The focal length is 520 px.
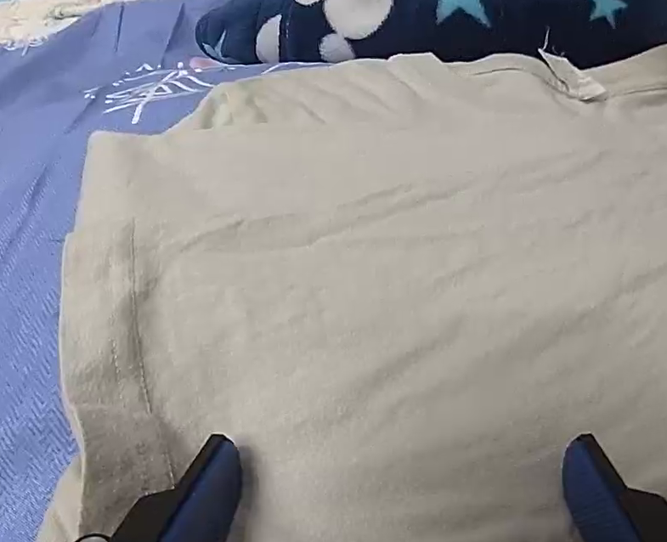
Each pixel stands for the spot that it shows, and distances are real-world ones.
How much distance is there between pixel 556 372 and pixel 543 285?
1.20 inches

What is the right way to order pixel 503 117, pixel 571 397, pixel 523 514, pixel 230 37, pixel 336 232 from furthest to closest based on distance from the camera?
pixel 230 37 > pixel 503 117 > pixel 336 232 > pixel 571 397 > pixel 523 514

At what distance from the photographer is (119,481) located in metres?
0.104

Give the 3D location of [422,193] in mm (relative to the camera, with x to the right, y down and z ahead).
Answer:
(30, -27, 175)

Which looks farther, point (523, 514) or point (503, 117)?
point (503, 117)

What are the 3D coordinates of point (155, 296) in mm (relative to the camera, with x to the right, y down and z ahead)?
(-51, 7, 145)

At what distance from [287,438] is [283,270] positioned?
0.175 ft

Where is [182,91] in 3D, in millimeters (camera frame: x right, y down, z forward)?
(-90, -105, 286)

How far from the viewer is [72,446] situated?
0.120 m

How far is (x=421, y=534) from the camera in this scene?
95 mm

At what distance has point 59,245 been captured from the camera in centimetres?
18.9

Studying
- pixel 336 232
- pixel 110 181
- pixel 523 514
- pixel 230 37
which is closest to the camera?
pixel 523 514

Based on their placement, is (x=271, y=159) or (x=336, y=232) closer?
(x=336, y=232)

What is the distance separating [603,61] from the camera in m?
0.273

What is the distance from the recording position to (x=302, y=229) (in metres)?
0.163

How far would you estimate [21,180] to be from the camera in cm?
25.7

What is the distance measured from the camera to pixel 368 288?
0.145m

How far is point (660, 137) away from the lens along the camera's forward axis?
21.0 centimetres

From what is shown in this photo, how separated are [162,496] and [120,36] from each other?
1.912 ft

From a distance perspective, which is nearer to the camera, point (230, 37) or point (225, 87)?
point (225, 87)

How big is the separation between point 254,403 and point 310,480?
2.4 centimetres

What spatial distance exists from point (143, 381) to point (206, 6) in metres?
0.516
